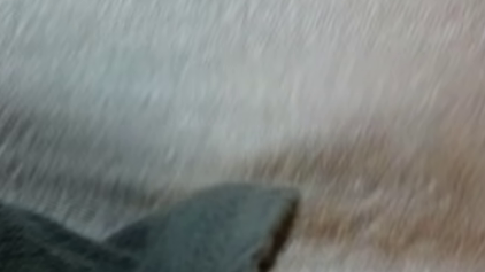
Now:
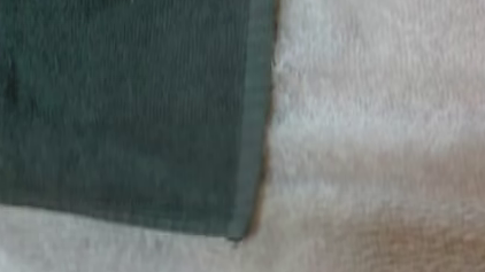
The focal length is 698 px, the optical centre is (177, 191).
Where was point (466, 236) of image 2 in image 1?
out of view
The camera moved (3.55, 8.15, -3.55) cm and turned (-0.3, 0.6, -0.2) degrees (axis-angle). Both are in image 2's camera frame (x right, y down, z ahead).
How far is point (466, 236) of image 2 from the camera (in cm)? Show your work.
Same point in image 1: out of view, so can't triangulate
Estimated depth ≈ 31.9 cm
